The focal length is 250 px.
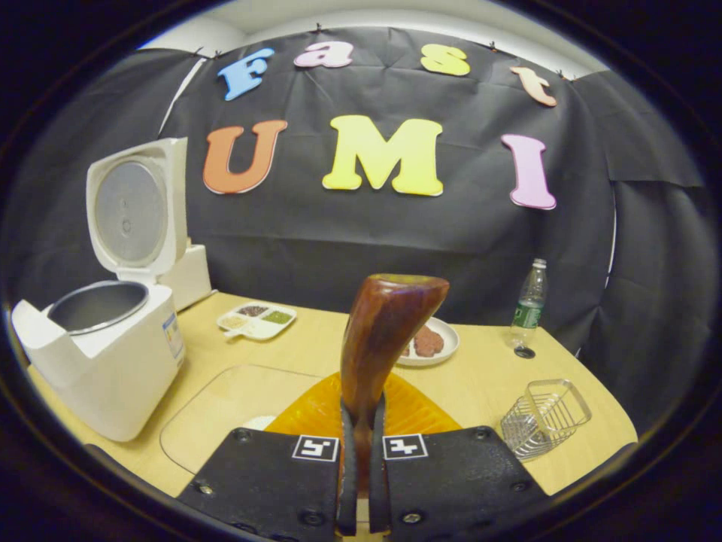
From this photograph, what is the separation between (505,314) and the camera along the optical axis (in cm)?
68.6

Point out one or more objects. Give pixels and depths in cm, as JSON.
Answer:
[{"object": "wooden spoon", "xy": [381, 339], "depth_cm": 8.0}]

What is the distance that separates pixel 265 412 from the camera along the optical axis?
252 mm

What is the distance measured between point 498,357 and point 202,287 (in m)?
0.78

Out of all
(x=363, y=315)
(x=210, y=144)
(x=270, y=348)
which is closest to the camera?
(x=363, y=315)

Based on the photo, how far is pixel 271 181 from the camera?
0.66 meters

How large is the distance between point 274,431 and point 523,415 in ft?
0.93

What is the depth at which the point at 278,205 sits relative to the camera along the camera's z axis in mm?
685

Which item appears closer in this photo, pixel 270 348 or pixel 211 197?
pixel 270 348

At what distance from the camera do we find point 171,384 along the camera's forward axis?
25.0 centimetres

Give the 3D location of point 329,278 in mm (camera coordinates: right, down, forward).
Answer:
(-95, 27, 731)

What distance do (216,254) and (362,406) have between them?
30.19 inches

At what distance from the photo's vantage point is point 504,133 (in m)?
0.57

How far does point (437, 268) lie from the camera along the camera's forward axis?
2.250 ft

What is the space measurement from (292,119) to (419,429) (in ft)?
2.87

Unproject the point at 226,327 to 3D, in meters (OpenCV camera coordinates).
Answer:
(-0.295, 0.137, 0.452)

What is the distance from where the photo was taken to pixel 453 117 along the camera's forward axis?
0.59m

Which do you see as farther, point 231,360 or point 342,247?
point 342,247
